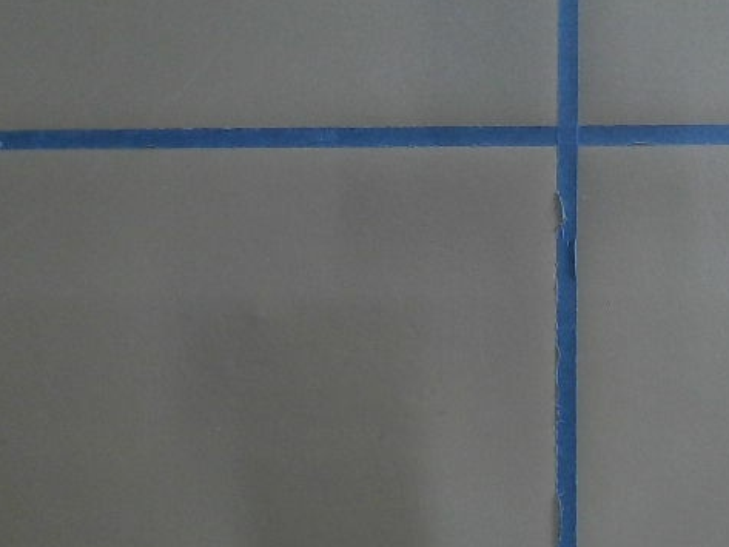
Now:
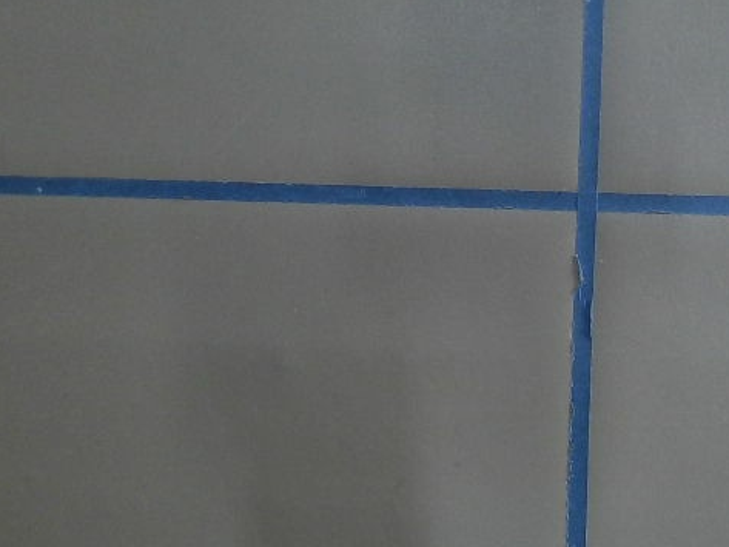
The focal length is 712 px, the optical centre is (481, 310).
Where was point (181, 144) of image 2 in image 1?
[142, 90]
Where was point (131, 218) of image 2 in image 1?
[95, 170]
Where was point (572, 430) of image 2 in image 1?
[559, 374]
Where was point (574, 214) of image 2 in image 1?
[554, 150]
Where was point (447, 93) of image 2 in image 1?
[417, 26]
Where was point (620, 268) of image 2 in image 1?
[604, 204]
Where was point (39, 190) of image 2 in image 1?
[0, 144]
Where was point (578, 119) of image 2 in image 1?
[555, 49]
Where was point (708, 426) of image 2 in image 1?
[699, 365]
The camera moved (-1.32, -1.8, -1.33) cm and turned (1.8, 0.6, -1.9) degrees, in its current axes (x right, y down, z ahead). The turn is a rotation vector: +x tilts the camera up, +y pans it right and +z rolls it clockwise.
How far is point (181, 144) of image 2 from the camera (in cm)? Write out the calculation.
Same point in image 1: (142, 90)
Lens distortion: small
With the camera's turn undone = (142, 90) rotated by (-1.8, -0.6, 1.9) degrees = (143, 102)
Shift in y = 102 - 144 = -42 px
Pixels from centre = 102 - 310 = -208 px
Depth = (focal length · move down - pixels from centre · move ahead) / shift = (712 · (-1.8) - (-208) · (-1.33)) / (-42) = (-1281.6 - 276.64) / (-42) = -1558.24 / (-42) = 37.1 cm
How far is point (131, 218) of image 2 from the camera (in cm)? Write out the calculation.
Same point in image 1: (95, 170)
Lens distortion: small
With the camera's turn undone = (95, 170) rotated by (-1.8, -0.6, 1.9) degrees = (92, 180)
Shift in x = 92 - 131 = -39 px
Pixels from centre = 92 - 481 = -389 px
Depth = (focal length · move right - pixels from centre · move ahead) / shift = (712 · (-1.32) - (-389) · (-1.33)) / (-39) = (-939.84 - 517.37) / (-39) = -1457.21 / (-39) = 37.4 cm
